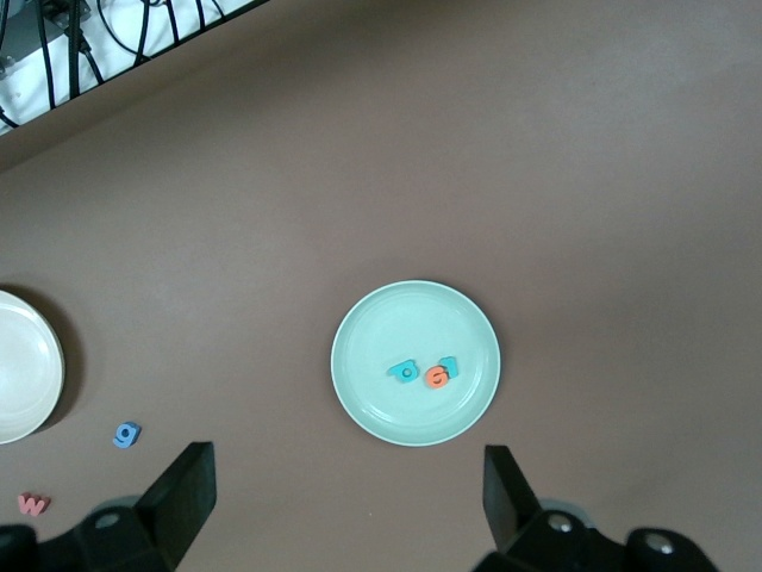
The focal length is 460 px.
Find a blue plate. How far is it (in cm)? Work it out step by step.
Location: (417, 352)
Endpoints: (331, 364), (499, 364)
Size in pixels = 499 - 331 = 168 px
True size ≈ 19.9 cm
Distance = focal length * true size / size in pixels = 460 * 19.9 / 168 = 54.5 cm
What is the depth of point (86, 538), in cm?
10.0
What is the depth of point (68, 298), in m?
0.580
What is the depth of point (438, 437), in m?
0.557
